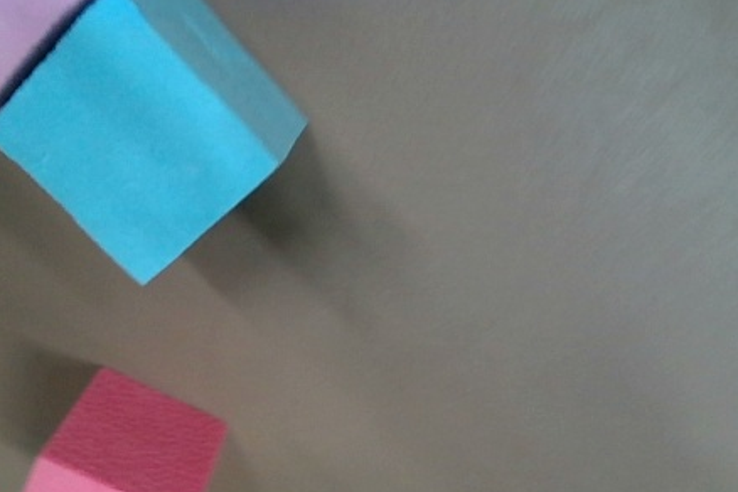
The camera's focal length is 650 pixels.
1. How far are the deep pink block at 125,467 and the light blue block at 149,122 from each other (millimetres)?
133 mm
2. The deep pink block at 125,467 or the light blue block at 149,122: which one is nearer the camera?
the light blue block
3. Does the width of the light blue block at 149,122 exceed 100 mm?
no
